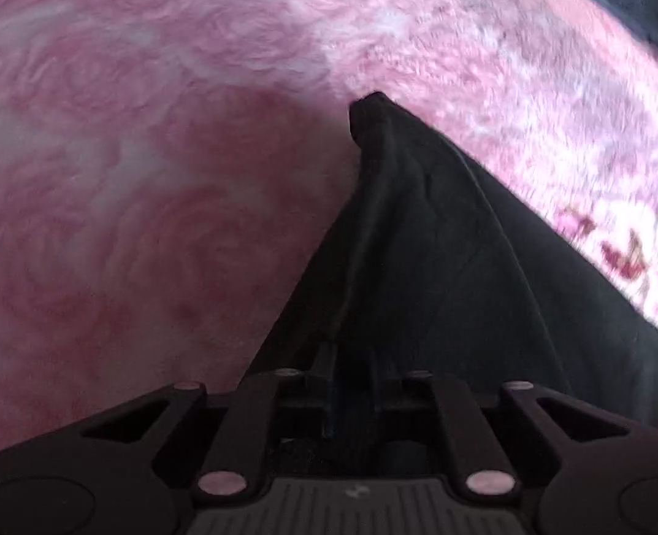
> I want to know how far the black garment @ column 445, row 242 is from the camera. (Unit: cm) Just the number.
21.3
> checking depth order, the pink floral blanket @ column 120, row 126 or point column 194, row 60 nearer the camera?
pink floral blanket @ column 120, row 126
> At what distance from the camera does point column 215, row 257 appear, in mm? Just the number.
255
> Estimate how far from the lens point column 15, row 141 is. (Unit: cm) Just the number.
24.6
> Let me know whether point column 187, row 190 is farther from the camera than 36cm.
no
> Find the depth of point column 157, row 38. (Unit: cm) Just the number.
31.7
